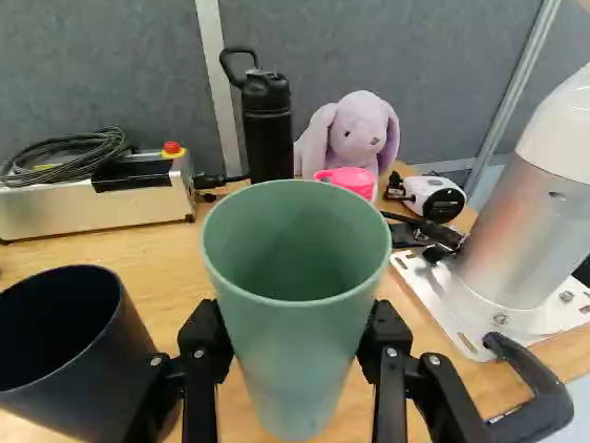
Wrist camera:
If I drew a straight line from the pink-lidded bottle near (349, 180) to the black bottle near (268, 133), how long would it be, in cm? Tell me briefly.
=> Straight line: 14.2 cm.
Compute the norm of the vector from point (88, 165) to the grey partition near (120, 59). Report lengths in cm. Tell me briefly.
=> 23.8 cm
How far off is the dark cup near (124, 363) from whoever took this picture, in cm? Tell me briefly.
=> It's about 14.8 cm away.
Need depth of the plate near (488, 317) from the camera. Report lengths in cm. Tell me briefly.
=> About 30.9 cm from the camera.
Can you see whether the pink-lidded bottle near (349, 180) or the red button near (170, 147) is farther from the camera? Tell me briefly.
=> That would be the red button.
